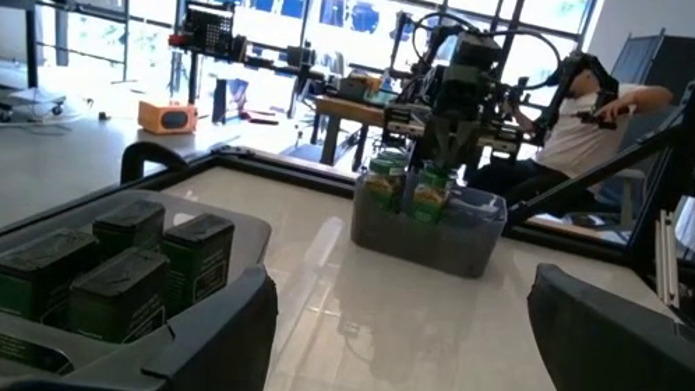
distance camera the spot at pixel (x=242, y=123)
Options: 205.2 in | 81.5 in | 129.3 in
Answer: 129.3 in
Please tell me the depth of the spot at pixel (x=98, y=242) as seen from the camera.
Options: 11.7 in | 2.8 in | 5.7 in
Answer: 11.7 in
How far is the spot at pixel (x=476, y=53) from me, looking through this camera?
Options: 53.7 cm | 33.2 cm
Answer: 53.7 cm
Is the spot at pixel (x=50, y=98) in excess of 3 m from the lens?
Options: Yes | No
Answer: Yes
